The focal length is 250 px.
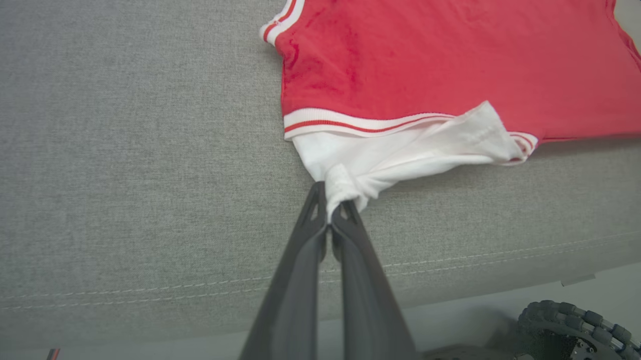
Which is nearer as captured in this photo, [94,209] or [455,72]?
[94,209]

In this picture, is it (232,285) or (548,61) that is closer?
(232,285)

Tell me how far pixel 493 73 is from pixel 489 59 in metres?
0.01

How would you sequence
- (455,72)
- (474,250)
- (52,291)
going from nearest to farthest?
(52,291) → (474,250) → (455,72)

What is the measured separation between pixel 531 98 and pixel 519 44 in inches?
2.14

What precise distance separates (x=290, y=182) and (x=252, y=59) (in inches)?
3.75

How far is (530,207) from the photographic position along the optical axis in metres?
0.17

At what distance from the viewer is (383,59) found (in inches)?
7.13

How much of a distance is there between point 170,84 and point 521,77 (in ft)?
0.89

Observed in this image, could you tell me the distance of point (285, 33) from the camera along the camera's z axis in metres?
0.17

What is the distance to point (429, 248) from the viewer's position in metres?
0.16

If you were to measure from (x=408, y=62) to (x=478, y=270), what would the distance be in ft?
0.52

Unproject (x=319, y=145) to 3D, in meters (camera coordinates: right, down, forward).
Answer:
(0.000, -0.017, 0.153)

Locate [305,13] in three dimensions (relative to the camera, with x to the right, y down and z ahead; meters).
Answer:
(-0.010, -0.121, 0.183)

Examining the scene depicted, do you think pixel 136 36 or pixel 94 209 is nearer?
pixel 94 209

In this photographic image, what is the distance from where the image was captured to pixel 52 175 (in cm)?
13.1

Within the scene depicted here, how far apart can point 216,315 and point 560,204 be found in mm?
252

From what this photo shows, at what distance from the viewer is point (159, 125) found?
5.84 inches

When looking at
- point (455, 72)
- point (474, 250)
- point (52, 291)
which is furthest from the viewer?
point (455, 72)

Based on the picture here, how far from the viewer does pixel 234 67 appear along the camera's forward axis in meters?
0.17

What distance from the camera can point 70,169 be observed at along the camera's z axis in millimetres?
133

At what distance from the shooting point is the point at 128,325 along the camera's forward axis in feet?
0.40

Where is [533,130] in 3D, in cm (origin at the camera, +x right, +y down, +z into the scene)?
(16.3, -3.2, 18.1)
